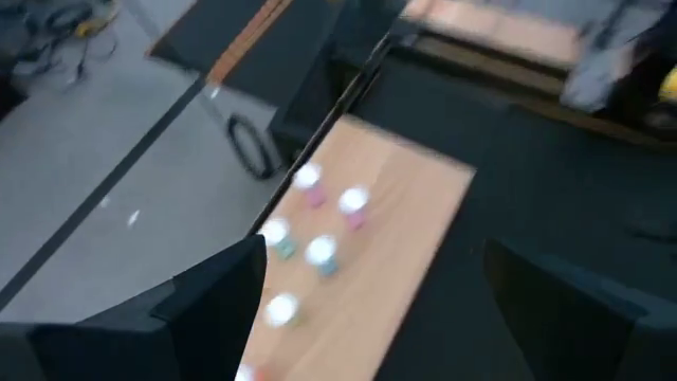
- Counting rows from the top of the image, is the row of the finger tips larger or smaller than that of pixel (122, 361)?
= smaller
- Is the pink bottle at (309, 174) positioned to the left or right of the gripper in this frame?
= left
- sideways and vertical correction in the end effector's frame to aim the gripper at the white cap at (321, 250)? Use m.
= 0.031 left, then 0.115 down
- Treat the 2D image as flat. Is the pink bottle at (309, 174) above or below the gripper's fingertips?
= above
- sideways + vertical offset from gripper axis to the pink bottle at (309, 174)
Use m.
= 0.047 left, then 0.055 down
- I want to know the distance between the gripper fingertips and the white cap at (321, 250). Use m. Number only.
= 0.241
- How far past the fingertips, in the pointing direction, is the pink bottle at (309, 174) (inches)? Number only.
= 10.7
